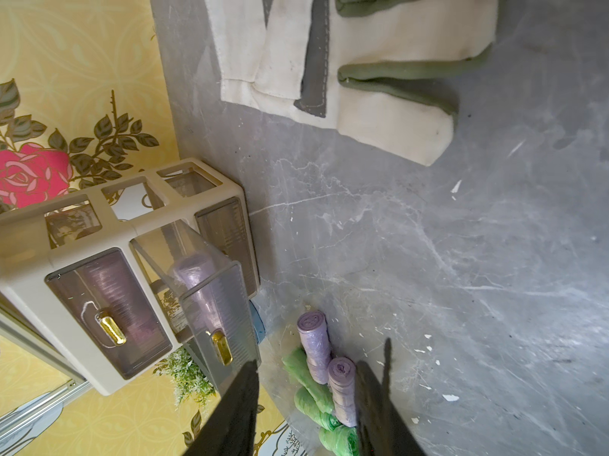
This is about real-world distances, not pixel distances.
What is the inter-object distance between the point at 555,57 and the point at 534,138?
0.031 meters

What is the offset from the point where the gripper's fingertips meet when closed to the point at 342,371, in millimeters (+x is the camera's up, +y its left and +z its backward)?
(-118, -49, -231)

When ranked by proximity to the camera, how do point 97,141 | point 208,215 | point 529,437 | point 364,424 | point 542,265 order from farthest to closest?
point 97,141 > point 208,215 > point 529,437 > point 542,265 > point 364,424

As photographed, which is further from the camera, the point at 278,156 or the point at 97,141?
the point at 97,141

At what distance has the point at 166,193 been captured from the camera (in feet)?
1.126

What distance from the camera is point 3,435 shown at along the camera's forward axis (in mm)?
662

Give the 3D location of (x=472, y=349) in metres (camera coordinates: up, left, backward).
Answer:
(-0.086, -0.127, -0.197)

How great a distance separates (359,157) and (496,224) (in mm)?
99

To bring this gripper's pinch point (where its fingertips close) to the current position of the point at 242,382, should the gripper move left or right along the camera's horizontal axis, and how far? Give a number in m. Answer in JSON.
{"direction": "left", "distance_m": 0.018}

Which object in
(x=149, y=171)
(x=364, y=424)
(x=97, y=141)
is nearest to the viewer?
(x=364, y=424)

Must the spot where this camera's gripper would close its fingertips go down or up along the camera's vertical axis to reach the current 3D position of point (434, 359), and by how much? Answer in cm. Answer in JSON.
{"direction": "down", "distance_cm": 5.7}

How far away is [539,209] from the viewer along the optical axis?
0.445 feet

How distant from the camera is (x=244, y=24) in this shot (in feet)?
0.761

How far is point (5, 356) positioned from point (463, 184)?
3.061 ft

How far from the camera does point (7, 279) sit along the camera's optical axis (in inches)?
9.02

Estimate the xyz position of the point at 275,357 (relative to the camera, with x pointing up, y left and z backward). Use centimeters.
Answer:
(-27.8, 6.8, -58.8)

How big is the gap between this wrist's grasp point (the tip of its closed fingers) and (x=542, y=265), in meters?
0.144

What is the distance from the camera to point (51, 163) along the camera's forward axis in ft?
1.406

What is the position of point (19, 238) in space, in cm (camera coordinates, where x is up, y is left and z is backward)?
(-1.1, 32.1, -28.2)

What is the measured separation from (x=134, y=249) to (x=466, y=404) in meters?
0.364

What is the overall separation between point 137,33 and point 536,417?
63.1cm

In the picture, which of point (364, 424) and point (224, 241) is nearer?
point (364, 424)

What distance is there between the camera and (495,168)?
0.466ft

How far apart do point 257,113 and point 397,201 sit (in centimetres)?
17.4

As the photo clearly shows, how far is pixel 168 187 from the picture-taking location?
1.170 feet

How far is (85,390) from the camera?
775mm

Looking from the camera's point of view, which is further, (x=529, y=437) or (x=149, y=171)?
(x=149, y=171)
